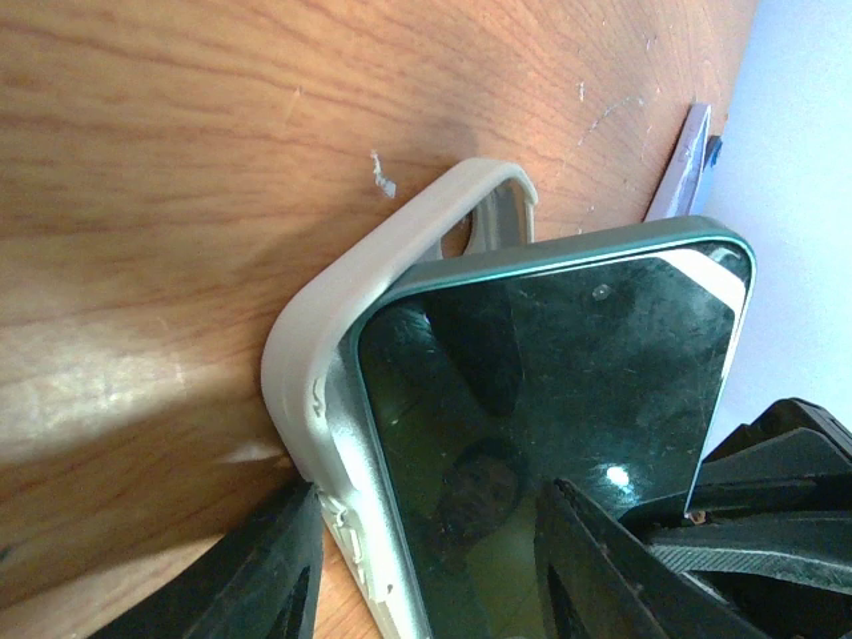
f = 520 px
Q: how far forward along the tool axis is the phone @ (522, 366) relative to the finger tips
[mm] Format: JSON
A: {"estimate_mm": 8}
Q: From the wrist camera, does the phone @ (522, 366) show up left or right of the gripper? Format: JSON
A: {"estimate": "right"}
